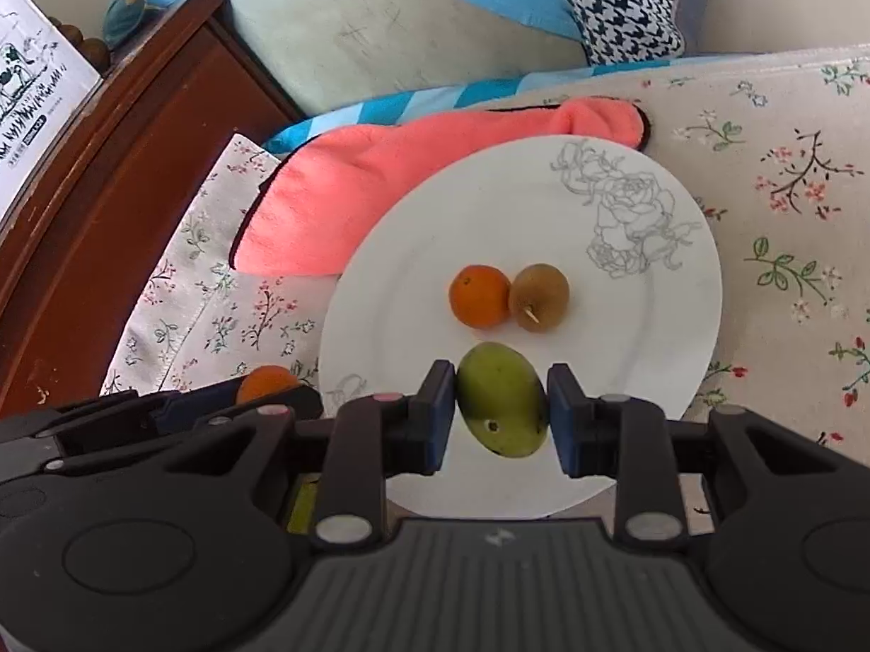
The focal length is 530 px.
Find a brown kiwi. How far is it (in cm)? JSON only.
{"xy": [539, 297], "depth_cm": 22.4}
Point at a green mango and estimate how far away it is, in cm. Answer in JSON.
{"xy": [502, 409], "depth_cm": 13.0}
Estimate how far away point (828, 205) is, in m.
0.214
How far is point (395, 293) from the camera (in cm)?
28.8
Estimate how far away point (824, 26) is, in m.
0.712
